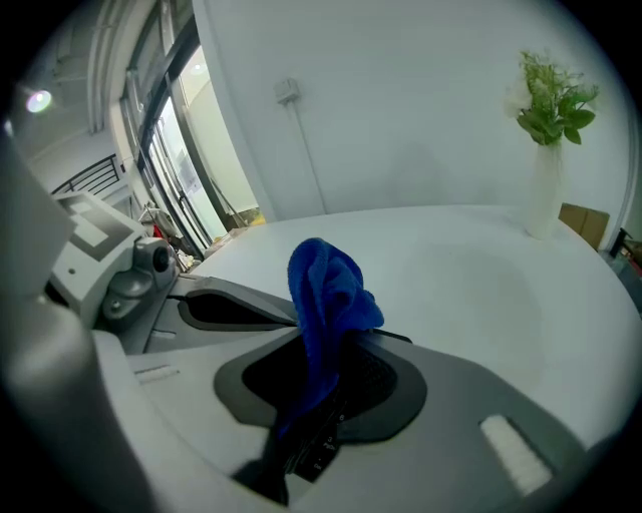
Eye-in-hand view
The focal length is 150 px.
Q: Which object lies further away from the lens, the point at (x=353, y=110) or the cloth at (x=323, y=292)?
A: The point at (x=353, y=110)
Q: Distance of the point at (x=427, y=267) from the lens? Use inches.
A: 8.1 in
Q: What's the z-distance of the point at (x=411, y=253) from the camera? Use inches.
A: 9.5 in
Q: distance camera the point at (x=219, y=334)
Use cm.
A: 7.3 cm
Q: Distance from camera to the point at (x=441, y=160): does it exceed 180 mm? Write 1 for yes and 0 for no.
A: 1
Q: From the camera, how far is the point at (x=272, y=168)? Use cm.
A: 63.7 cm
